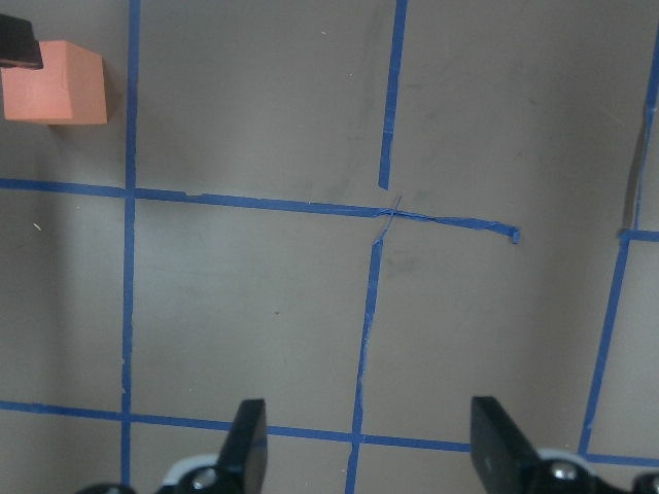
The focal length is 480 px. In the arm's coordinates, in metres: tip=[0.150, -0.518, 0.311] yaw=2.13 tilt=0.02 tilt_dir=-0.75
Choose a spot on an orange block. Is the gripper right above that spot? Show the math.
Orange block: pixel (63, 93)
Going straight down, the gripper lands at: (352, 272)
Offset right in the image: about -0.238 m
Offset up in the image: about 0.165 m
Image right, in the arm's axes = (cos(yaw), sin(yaw)) = (cos(2.13), sin(2.13)) = (-0.531, 0.848)
Image up, in the arm's axes = (-sin(yaw), cos(yaw)) = (-0.848, -0.531)
Move = offset right * image right + offset up * image up = -0.238 * (-0.531, 0.848) + 0.165 * (-0.848, -0.531) = (-0.014, -0.289) m
Goal = tip + move = (0.150, -0.518) + (-0.014, -0.289) = (0.136, -0.807) m
Length of the move = sqrt((-0.014)^2 + (-0.289)^2) = 0.289 m
Lined up (within 0.02 m)? 0.289 >= 0.02, so no
